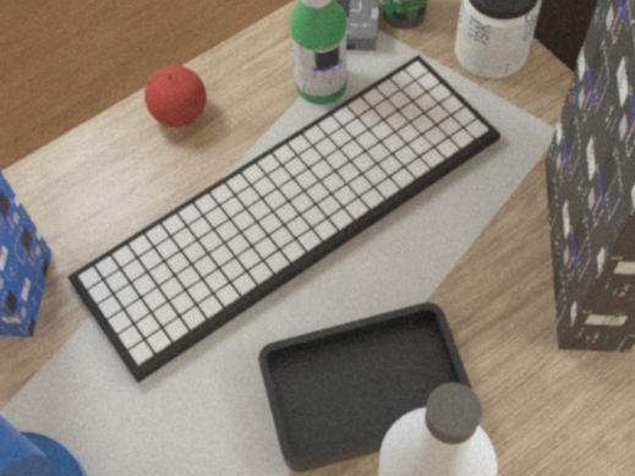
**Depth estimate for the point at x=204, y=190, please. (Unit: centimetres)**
91.4 cm

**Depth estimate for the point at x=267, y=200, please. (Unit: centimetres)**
90.2 cm

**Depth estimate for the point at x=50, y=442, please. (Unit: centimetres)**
77.7 cm

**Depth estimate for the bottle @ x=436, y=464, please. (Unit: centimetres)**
55.3 cm

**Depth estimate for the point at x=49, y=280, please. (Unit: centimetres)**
88.9 cm

